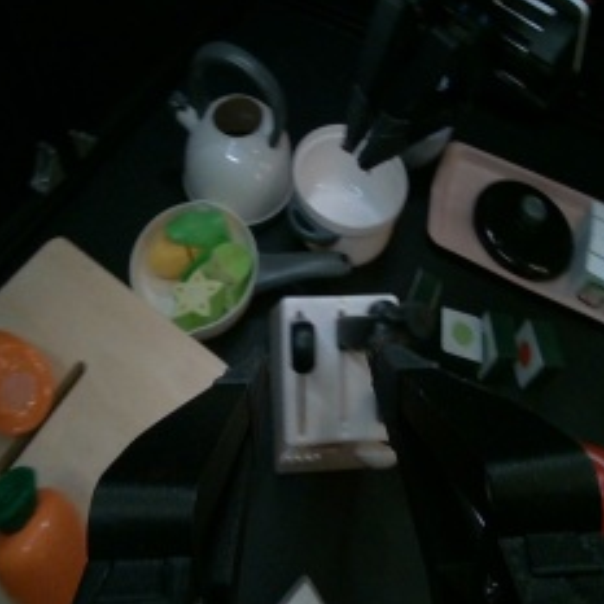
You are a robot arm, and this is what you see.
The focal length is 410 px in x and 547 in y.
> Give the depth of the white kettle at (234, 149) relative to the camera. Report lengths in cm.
The camera sees the white kettle at (234, 149) at a depth of 40 centimetres.
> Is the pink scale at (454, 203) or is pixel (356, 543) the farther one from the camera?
Of the pink scale at (454, 203) and pixel (356, 543), the more distant from the viewpoint is the pink scale at (454, 203).
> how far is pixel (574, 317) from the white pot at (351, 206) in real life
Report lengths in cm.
Measured point to point, the white pot at (351, 206) and pixel (574, 317) are 24 centimetres apart.
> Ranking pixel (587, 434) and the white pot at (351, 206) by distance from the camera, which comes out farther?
Given pixel (587, 434) and the white pot at (351, 206), the farther one from the lens is the white pot at (351, 206).
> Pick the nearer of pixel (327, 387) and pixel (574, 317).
The nearer to the camera, of pixel (327, 387) and pixel (574, 317), is pixel (327, 387).
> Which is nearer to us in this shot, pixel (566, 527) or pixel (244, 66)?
From the camera's viewpoint, the closer of pixel (566, 527) and pixel (244, 66) is pixel (566, 527).
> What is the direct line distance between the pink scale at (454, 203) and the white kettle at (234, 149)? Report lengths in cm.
distance from the pink scale at (454, 203) to the white kettle at (234, 149) is roughly 25 centimetres
